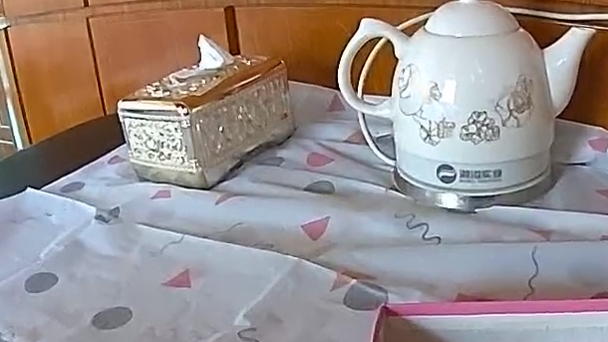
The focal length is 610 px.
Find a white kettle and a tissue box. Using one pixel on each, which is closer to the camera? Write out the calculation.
White kettle: pixel (476, 102), depth ≈ 47.9 cm
Tissue box: pixel (194, 125), depth ≈ 58.0 cm
Depths: 47.9 < 58.0
Closer: white kettle
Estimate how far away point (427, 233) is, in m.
0.477
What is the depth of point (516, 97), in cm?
47.9
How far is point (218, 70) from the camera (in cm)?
63.1
